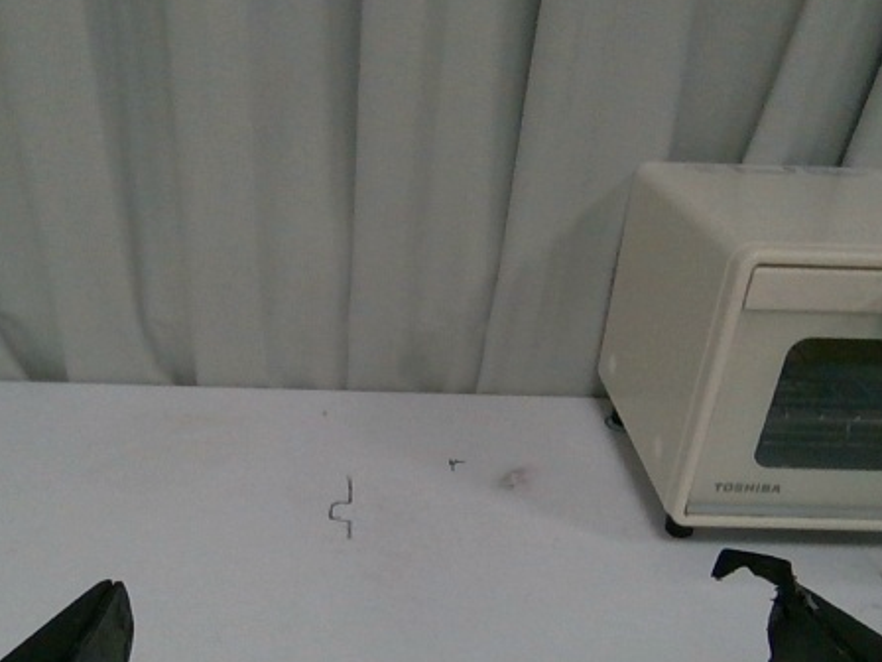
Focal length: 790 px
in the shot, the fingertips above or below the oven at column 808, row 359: Below.
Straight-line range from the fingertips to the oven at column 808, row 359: 0.406 m.
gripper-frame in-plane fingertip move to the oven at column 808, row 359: Right: 0.235 m; down: 0.115 m.
